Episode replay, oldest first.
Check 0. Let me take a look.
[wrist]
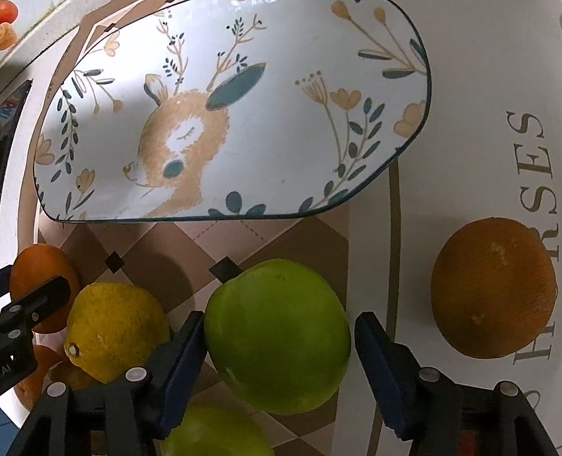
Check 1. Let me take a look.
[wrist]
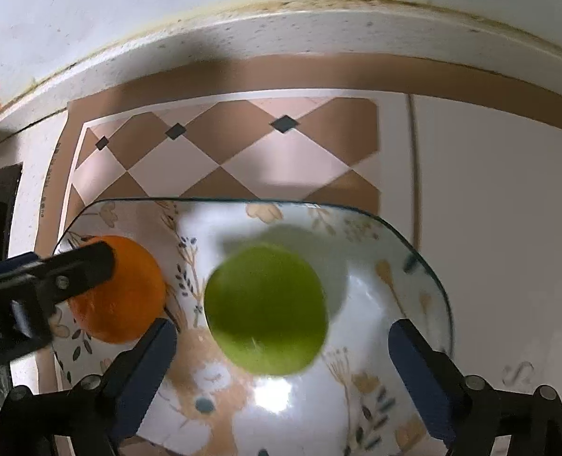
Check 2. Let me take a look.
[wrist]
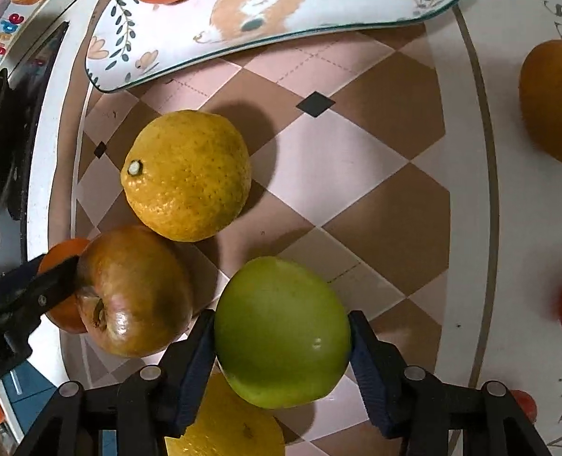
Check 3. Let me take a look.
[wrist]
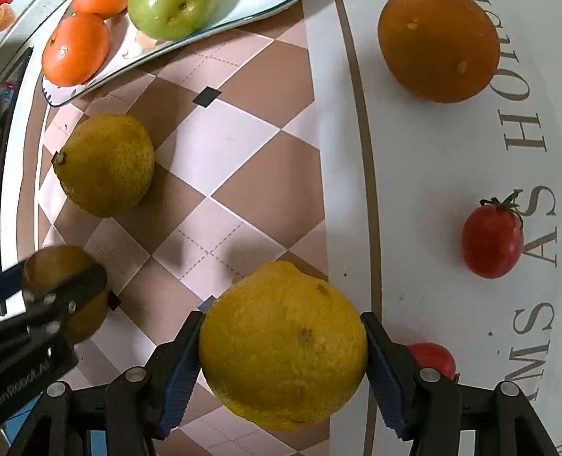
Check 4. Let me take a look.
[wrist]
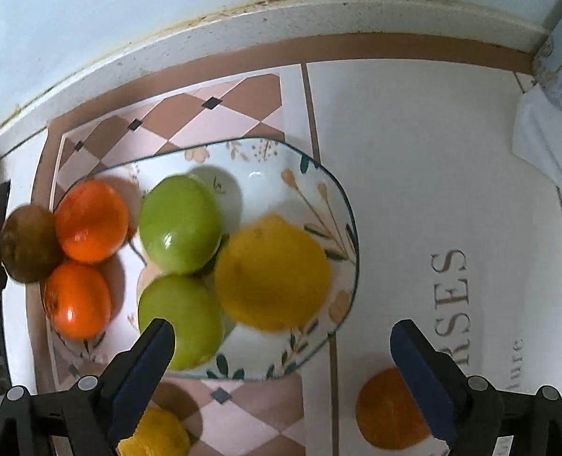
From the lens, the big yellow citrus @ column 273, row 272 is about 131 millimetres away.
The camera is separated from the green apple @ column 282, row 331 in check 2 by 87 millimetres.
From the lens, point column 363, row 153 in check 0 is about 117 millimetres away.
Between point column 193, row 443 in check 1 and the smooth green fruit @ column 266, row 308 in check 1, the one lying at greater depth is point column 193, row 443 in check 1.
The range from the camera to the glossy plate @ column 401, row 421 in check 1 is 118 millimetres.
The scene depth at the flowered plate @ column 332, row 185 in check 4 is 173 millimetres.
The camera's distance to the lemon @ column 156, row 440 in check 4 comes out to 143 millimetres.
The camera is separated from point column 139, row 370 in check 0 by 71 millimetres.
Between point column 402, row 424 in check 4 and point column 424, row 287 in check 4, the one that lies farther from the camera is point column 424, row 287 in check 4.
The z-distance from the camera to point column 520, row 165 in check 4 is 180 millimetres.
